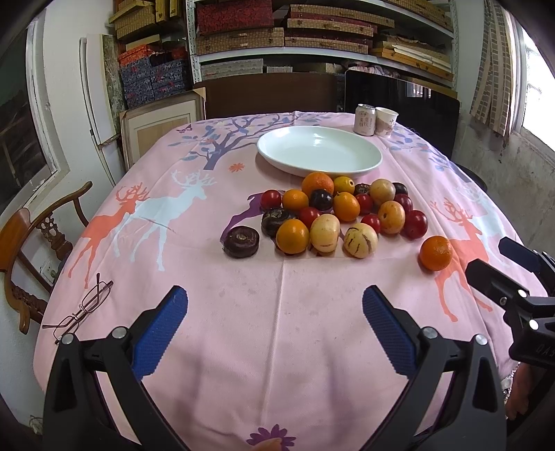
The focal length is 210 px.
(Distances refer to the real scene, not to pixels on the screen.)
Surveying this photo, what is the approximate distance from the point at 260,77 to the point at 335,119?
2.362ft

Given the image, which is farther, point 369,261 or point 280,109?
point 280,109

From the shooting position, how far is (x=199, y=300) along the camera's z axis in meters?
0.200

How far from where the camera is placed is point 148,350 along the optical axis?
0.202ft

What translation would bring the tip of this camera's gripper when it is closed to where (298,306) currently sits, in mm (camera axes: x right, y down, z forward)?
(23, 40, 64)

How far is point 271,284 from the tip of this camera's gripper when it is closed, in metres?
0.087

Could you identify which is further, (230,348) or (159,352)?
(230,348)

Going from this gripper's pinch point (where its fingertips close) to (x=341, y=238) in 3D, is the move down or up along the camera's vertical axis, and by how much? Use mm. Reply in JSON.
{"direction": "up", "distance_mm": 23}

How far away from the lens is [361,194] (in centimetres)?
28.4

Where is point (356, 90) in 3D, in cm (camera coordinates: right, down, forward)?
(48.8, -81.6, 100.2)

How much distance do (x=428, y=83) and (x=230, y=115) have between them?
1.378m

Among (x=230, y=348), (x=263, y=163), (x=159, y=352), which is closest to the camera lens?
(x=159, y=352)

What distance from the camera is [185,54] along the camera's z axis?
3.167 feet

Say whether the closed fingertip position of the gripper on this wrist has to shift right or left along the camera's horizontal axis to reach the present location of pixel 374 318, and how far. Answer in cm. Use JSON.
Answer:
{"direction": "right", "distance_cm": 5.1}

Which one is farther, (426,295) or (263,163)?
(263,163)

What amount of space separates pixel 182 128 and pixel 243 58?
785 mm

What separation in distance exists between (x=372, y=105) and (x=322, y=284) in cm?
128.7

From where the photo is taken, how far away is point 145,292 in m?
0.199

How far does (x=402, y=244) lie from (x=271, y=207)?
0.615 ft

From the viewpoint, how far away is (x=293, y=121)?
61.3cm

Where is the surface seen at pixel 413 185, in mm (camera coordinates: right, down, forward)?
(271, -85, 347)

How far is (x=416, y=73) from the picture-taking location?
0.931 meters

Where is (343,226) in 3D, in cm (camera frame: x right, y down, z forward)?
(9.2, -0.3, 27.5)

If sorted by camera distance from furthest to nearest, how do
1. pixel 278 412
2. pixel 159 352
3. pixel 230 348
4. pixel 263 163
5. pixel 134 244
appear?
pixel 263 163 → pixel 134 244 → pixel 230 348 → pixel 278 412 → pixel 159 352

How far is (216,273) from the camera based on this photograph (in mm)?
226

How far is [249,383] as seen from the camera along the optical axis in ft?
0.457

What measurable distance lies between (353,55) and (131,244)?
1.476m
